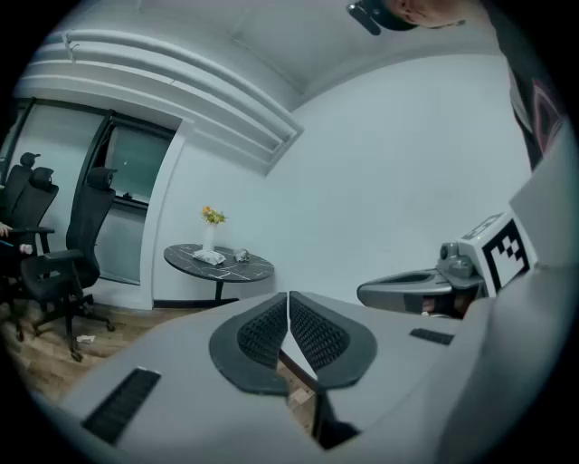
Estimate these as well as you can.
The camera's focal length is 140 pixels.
### Depth of pixel (203,227) from the viewer?
The distance from the camera to pixel (203,227) is 119.8 cm.

### Which sits in front relative to the camera, pixel (323,180) or pixel (237,170)?
Comparing how far pixel (323,180) and pixel (237,170) are from the camera, the nearer is pixel (323,180).

### Can you tell me whether pixel (260,142) or pixel (398,126) is closer to the camera?
Looking at pixel (260,142) and pixel (398,126), the camera sits closer to pixel (398,126).

### At what distance from the camera does pixel (257,290) appear?
In camera coordinates, pixel (257,290) has a depth of 129.1 cm.

